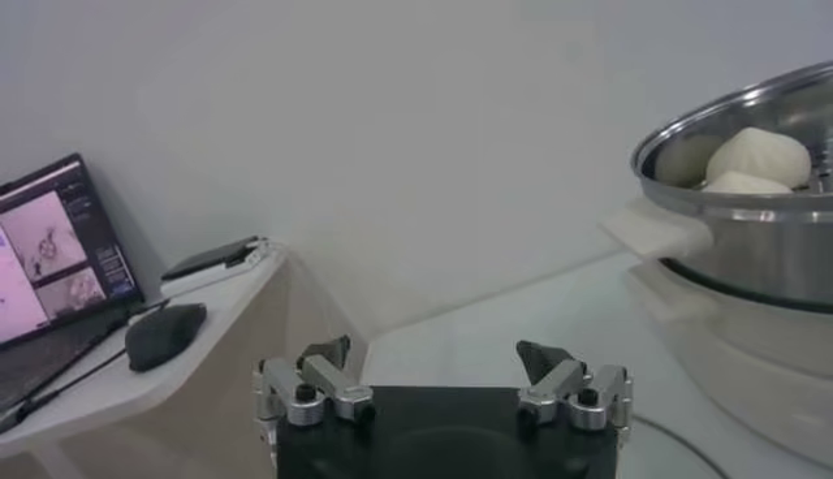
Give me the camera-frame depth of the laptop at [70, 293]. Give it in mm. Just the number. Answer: 686
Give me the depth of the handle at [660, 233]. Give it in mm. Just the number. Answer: 298
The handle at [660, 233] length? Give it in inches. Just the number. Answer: 2.8
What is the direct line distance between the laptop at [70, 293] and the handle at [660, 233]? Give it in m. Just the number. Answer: 0.834
